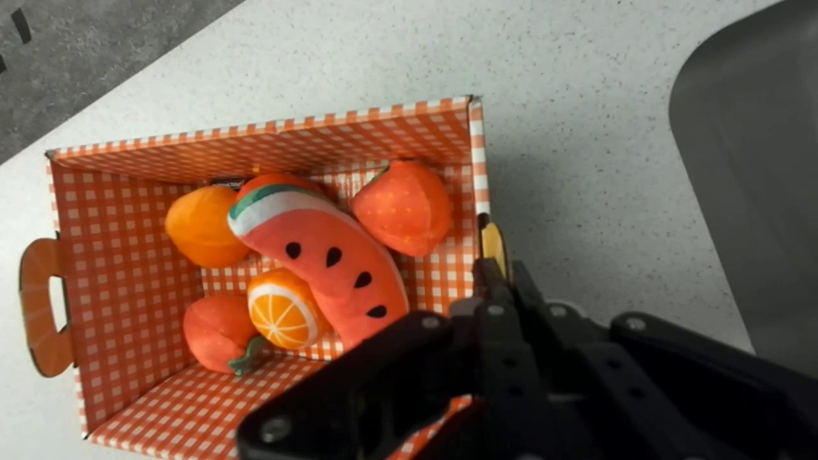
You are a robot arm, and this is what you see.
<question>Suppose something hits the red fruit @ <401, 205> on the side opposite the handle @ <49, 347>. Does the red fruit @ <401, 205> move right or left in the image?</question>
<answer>left</answer>
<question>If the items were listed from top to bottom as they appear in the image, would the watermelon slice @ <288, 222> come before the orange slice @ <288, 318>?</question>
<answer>yes</answer>
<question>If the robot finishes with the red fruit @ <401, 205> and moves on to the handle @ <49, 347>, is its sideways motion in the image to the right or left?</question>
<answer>left</answer>
